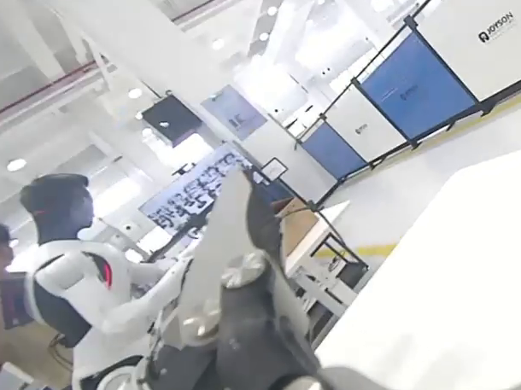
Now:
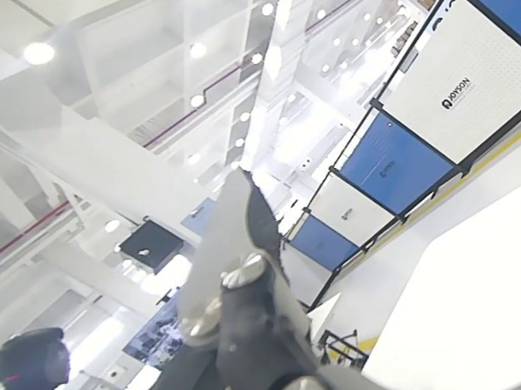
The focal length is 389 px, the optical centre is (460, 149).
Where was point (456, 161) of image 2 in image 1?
[479, 99]
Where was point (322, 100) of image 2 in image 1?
[352, 9]
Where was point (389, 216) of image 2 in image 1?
[402, 139]
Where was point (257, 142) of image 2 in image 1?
[281, 40]
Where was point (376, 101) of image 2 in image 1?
[410, 20]
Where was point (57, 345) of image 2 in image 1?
[82, 191]
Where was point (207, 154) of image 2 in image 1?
[231, 42]
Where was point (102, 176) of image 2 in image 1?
[128, 43]
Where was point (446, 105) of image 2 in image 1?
[482, 38]
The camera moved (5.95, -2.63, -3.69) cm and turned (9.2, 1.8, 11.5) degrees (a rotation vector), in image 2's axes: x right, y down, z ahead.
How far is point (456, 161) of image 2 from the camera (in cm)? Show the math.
In image 1: (479, 99)
Lens distortion: small
With the camera's turn undone = (479, 99) rotated by (-9.2, -1.8, -11.5) degrees = (463, 160)
Disparity in x = 463 - 456 = 7 px, too small to triangulate
Estimated depth ≈ 345.7 cm
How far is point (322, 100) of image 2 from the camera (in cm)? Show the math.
In image 1: (352, 9)
Lens distortion: small
With the camera's turn undone = (352, 9) rotated by (-9.2, -1.8, -11.5) degrees = (324, 99)
Disparity in x = 324 - 322 = 2 px, too small to triangulate
Estimated depth ≈ 611.3 cm
